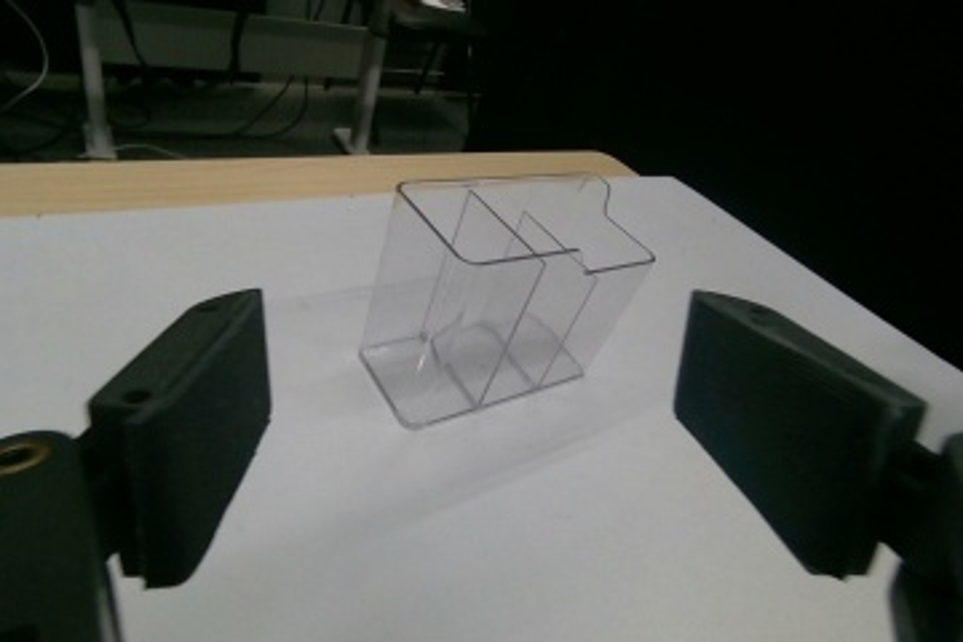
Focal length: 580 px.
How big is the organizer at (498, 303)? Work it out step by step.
Actual span ≈ 13.6 cm
Opposite edges: (371, 306), (633, 295)
Span in the image = √((633 - 371)² + (306 - 295)²) = 262 px
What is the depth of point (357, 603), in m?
0.215
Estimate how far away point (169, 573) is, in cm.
7.3
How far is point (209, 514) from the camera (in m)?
0.081
